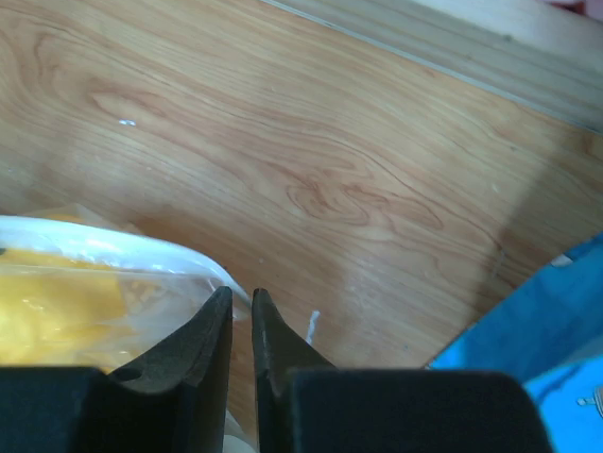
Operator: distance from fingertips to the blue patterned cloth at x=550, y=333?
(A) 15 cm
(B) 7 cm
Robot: A
